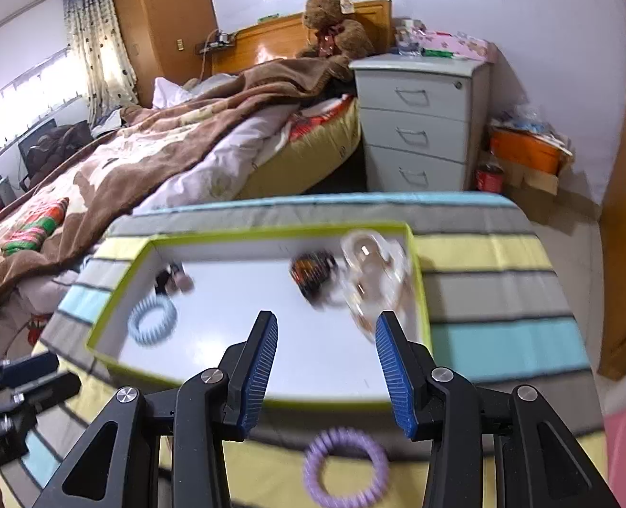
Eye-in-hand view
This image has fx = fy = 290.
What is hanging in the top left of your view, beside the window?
A patterned curtain
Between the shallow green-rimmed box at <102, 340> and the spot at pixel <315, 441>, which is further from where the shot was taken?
The shallow green-rimmed box at <102, 340> sits farther back.
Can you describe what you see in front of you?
I'm looking at a striped surface with a shallow, green-rimmed white tray holding a few small items, and a purple coil lies just outside it. Behind that is an unmade bed with a brown blanket, a soft toy at its head and a grey set of drawers beside it. My gripper's two fingers reach in from the bottom of the view.
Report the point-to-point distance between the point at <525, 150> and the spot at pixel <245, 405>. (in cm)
roughly 113 centimeters
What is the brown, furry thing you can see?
It's a teddy bear.
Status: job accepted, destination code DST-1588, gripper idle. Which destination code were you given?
The destination code is DST-1588.
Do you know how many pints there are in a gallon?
Eight pints
